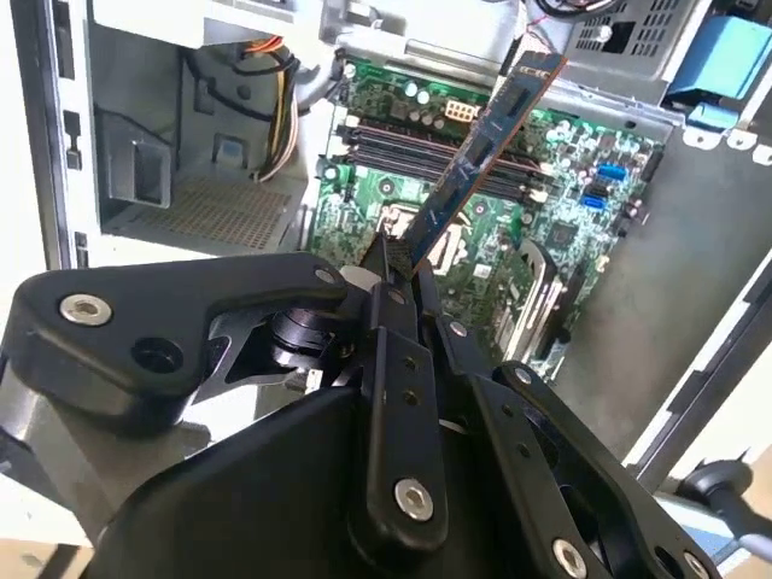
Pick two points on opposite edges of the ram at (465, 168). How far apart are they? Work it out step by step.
Physical span ≈ 6.9 cm
Edge pixels: (409, 247), (548, 53)
Span in pixels = √((548 - 409)² + (247 - 53)²) = 239 px
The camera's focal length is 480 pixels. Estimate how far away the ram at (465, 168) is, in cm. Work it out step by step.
Distance = focal length × physical span / span in pixels = 480 × 6.9 / 239 = 13.9 cm
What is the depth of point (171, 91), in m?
0.319
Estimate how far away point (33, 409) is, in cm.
6.6
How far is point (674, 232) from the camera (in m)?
0.325
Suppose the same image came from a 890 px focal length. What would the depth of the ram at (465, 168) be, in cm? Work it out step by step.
Distance = focal length × physical span / span in pixels = 890 × 6.9 / 239 = 25.7 cm
